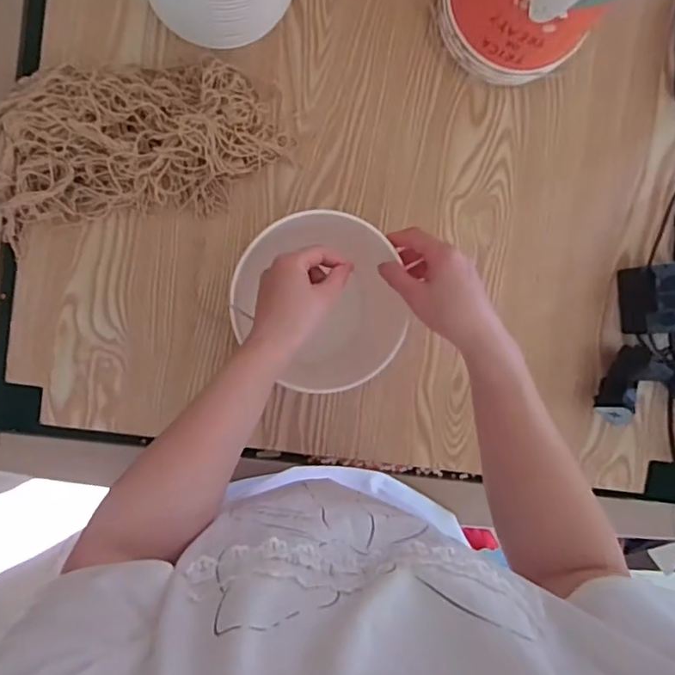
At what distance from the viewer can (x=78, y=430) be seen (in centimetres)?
61.9

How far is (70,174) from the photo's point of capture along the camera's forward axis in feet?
1.876

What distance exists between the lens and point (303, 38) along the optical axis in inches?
25.40

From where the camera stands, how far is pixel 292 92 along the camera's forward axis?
64.2 cm

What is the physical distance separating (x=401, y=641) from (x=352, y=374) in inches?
14.67

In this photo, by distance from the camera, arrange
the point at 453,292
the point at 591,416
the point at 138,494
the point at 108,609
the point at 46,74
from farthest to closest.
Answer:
the point at 591,416 > the point at 46,74 > the point at 453,292 > the point at 138,494 > the point at 108,609

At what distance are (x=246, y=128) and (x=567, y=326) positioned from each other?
0.433 meters

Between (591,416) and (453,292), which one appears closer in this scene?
(453,292)

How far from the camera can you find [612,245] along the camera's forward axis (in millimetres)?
722

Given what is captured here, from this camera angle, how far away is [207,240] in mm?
630

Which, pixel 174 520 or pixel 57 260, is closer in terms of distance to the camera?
pixel 174 520

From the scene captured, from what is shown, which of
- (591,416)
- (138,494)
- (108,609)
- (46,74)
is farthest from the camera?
(591,416)

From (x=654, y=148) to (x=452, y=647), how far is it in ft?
2.123

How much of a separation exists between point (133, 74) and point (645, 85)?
58.0 centimetres

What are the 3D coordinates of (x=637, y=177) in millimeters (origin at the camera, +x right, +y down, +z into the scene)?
(346, -186, 722)

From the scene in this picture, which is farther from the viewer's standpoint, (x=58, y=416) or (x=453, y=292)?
(x=58, y=416)

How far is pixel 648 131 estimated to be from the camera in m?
0.723

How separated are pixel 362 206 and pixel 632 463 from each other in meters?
0.450

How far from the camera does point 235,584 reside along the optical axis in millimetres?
314

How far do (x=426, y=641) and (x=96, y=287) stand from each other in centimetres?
49.3

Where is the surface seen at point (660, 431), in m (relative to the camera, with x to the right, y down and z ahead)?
(0.379, 0.112, 0.726)

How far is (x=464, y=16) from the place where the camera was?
62.9cm

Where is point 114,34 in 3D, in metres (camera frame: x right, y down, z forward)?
(-0.240, -0.324, 0.606)
